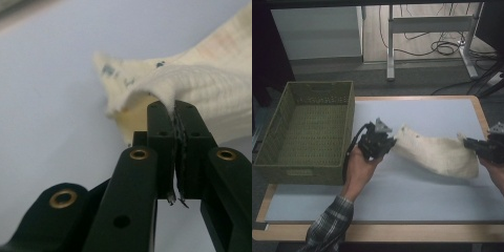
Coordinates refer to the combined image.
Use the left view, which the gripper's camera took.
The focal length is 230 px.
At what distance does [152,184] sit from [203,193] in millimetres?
28

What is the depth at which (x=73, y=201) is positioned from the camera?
0.061m

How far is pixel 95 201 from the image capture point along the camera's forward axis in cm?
6.8

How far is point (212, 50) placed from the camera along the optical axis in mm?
199

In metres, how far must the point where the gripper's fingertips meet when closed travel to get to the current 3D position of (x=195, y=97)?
0.037

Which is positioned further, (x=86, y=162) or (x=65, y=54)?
(x=65, y=54)

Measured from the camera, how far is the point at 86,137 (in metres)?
0.231

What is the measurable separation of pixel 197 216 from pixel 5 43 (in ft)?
1.024

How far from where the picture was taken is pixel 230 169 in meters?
0.065

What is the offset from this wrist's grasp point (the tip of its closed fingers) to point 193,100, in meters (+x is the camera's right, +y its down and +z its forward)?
(0.016, -0.022, 0.022)

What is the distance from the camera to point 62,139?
23.3 centimetres

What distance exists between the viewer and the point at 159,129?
8.6 cm

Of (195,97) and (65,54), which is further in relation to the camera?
(65,54)

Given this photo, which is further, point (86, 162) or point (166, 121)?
point (86, 162)

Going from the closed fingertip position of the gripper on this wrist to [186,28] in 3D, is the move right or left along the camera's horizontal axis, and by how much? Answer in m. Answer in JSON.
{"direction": "right", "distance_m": 0.057}

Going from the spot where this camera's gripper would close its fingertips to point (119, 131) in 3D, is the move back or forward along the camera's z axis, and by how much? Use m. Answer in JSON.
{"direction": "forward", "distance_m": 0.119}

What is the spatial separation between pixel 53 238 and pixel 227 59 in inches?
7.76

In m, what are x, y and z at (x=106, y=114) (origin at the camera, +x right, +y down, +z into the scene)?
(-0.018, -0.011, 0.229)

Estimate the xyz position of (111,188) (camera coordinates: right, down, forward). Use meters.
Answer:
(-0.004, 0.017, 0.061)

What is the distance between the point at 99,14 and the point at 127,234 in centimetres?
33.7

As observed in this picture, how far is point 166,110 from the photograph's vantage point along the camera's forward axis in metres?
0.102

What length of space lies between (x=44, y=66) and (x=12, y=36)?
80 millimetres

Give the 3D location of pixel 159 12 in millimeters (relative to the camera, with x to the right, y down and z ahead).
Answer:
(49, -163, 320)

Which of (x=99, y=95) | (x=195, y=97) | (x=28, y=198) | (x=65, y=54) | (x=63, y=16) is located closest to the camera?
(x=195, y=97)

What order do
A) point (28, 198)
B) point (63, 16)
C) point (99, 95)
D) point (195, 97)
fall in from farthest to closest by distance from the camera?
point (63, 16), point (99, 95), point (28, 198), point (195, 97)

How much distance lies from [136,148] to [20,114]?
0.209 meters

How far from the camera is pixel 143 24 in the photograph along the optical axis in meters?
0.309
